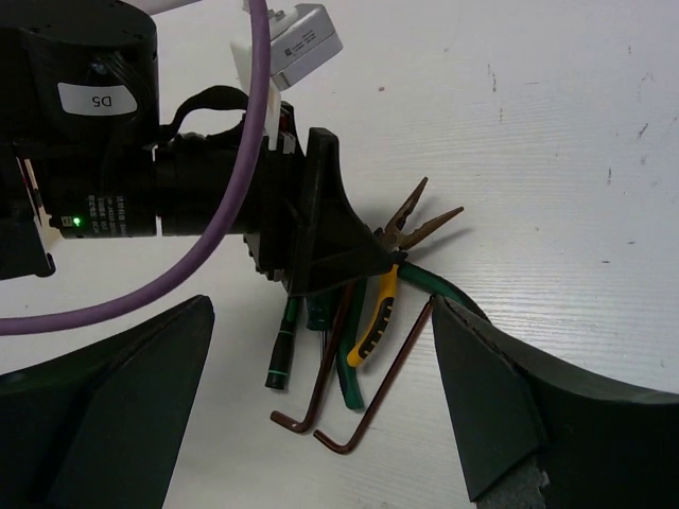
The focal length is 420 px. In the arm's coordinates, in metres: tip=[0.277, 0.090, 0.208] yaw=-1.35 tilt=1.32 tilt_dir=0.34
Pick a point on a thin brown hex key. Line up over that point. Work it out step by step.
Thin brown hex key: at (343, 450)
Going straight down, the gripper lands at: (434, 377)
Gap right in the picture: about -0.073 m
Gap up in the picture: about -0.052 m
Picture right, in the arm's axes = (cos(yaw), sin(yaw)) = (cos(-1.35), sin(-1.35)) = (0.219, -0.976)
Picture up, in the arm's axes = (-sin(yaw), cos(yaw)) = (0.976, 0.219)
Move = gap right * picture right + gap up * picture up = -0.073 * (0.219, -0.976) + (-0.052) * (0.976, 0.219) = (-0.067, 0.060) m
Goal = tip + move = (0.277, 0.090) + (-0.067, 0.060) = (0.210, 0.150) m
Length of the move = sqrt((-0.067)^2 + 0.060^2) = 0.090 m
Already lined up (within 0.02 m)? 0.090 >= 0.02, so no
